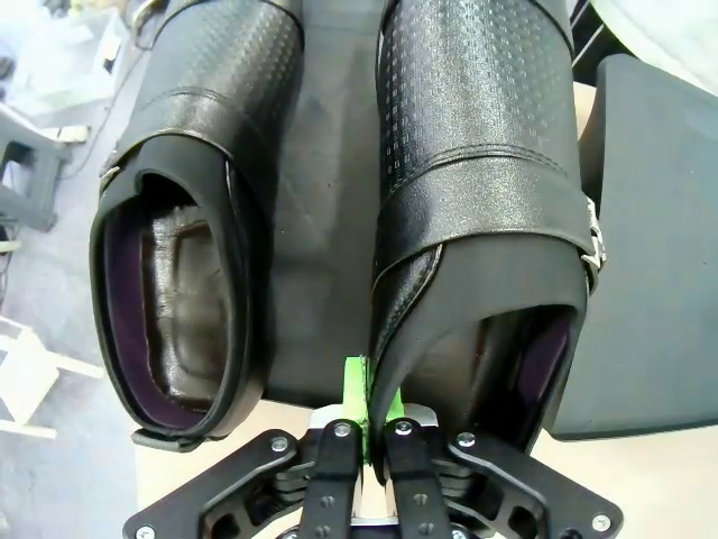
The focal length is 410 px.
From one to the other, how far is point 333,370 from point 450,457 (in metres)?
0.134

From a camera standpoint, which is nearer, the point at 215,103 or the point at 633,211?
the point at 215,103

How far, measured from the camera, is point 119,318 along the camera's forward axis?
0.156 metres

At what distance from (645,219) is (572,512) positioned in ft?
0.686

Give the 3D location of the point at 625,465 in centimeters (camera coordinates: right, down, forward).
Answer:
(24.1, 17.4, 27.9)

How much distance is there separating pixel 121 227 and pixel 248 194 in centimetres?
6.1

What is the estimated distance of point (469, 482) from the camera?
9.6 cm

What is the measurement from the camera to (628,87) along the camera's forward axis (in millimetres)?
193

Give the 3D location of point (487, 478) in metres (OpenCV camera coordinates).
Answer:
(0.033, 0.053, 0.091)

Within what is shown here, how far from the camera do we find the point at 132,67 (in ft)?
4.020

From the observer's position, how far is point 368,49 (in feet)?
0.646

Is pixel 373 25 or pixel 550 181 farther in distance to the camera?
pixel 373 25

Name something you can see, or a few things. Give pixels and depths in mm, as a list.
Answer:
- stand [320, 168]: 208 mm

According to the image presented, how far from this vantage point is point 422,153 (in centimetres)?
11.1

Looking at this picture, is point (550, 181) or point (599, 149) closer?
point (550, 181)

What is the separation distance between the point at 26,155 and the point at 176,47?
153.5cm

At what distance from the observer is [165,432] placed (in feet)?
0.439

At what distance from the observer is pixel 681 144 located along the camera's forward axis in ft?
0.648
